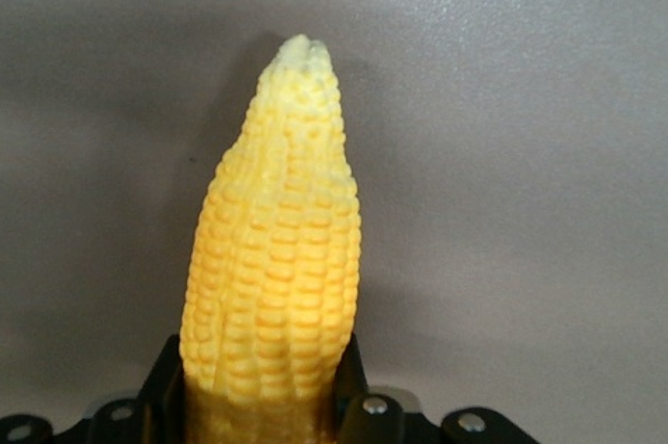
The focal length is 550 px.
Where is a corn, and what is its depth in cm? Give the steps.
Pixel: (272, 291)
Opposite edges: (191, 259), (357, 280)
Apparent size = sqrt((357 - 191)**2 + (280 - 259)**2) = 167 px
Actual size ~ 3.9 cm
Depth = focal length * actual size / apparent size = 550 * 3.9 / 167 = 12.8 cm
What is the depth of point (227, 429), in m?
0.120
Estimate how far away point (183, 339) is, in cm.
13.0
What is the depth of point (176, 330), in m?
0.164
